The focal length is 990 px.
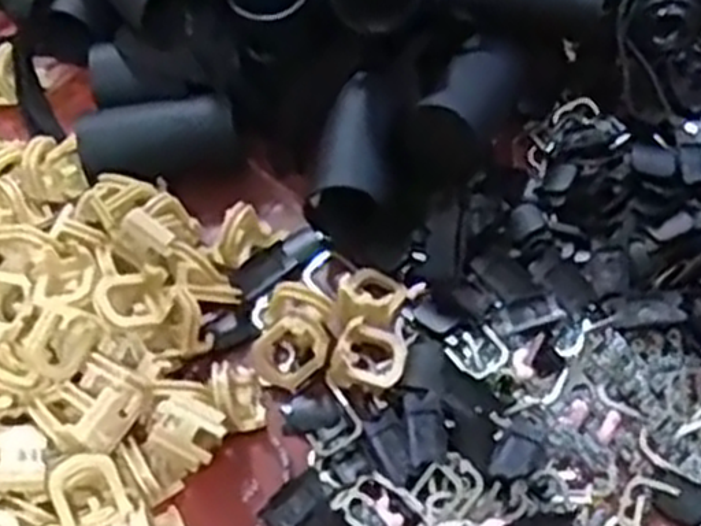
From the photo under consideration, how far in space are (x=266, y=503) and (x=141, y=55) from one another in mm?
182

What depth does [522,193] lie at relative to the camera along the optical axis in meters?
0.370

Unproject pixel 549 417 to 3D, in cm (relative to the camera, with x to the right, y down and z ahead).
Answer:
(6.7, 5.2, 32.9)

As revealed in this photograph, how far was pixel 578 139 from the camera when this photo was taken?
0.373 m

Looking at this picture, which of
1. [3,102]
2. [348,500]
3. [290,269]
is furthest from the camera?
[3,102]

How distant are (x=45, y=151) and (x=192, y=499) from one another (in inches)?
5.88

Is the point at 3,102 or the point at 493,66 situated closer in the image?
the point at 493,66

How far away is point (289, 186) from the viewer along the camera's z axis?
40.0cm

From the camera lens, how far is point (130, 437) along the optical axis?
32.9 cm

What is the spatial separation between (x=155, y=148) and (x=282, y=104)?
5.4cm

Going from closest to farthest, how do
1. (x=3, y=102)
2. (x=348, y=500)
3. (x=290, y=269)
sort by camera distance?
(x=348, y=500) < (x=290, y=269) < (x=3, y=102)

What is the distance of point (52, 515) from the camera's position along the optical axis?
12.34 inches

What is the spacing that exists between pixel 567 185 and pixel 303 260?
0.336ft

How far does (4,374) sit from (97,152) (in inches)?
3.87

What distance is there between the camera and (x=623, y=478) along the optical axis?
12.66 inches

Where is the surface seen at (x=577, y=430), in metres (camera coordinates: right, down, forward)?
(0.075, 0.056, 0.328)

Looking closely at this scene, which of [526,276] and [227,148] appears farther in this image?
[227,148]

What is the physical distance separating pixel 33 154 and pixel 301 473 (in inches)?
6.45

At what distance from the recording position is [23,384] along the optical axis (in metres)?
0.325

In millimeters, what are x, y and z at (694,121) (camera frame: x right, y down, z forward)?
(129, -53, 369)

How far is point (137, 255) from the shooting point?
358mm

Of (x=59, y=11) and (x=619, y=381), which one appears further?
(x=59, y=11)

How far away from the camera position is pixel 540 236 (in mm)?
351
